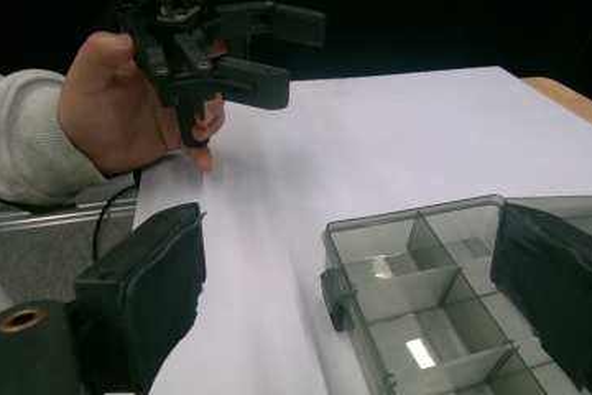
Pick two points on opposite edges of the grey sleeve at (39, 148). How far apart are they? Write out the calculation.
Physical size ≈ 10.5 cm
Opposite edges: (39, 69), (39, 203)
Size in pixels = 203 − 69 = 134 px
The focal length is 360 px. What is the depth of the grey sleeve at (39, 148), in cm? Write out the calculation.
Distance = focal length × physical size / size in pixels = 360 × 10.5 / 134 = 28.2 cm
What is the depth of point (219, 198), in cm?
29.8
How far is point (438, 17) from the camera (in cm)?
91.1
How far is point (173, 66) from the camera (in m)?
0.207
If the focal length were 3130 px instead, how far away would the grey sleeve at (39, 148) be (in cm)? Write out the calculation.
Distance = focal length × physical size / size in pixels = 3130 × 10.5 / 134 = 245.3 cm
